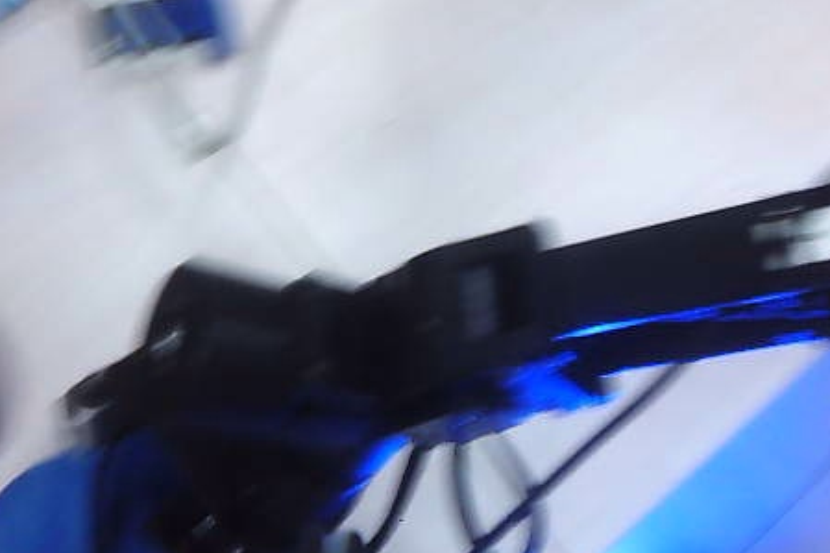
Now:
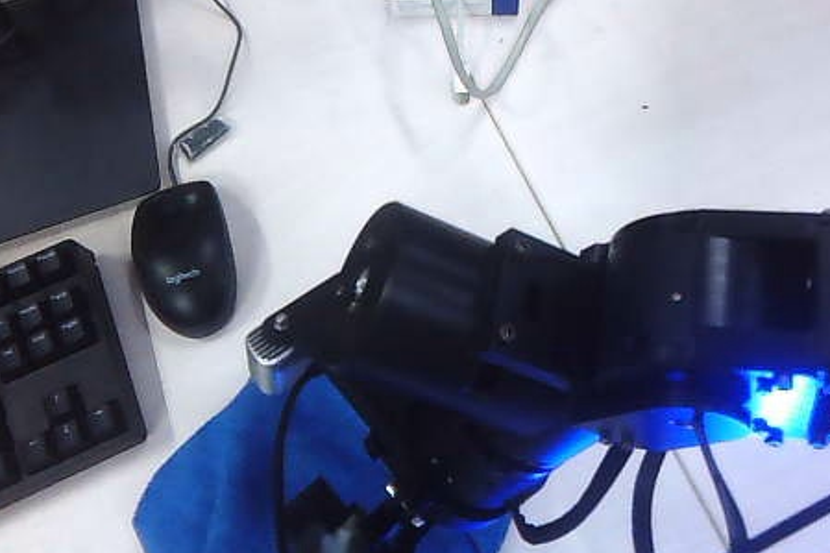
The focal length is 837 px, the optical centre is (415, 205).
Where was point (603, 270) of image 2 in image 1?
moved
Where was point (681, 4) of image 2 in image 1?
[392, 19]
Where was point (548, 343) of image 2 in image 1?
moved
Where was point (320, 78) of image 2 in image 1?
[41, 161]
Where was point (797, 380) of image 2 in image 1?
moved
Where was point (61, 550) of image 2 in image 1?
out of view
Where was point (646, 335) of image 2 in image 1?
moved
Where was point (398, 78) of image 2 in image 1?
[127, 144]
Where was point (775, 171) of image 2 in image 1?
[508, 160]
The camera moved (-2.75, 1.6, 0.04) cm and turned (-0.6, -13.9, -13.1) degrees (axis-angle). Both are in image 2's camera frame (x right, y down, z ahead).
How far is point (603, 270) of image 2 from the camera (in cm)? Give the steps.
Same point in image 1: it moved, so can't triangulate
Depth ≈ 27.9 cm
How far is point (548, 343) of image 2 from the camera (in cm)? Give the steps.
Same point in image 1: it moved, so can't triangulate
Depth ≈ 26.4 cm
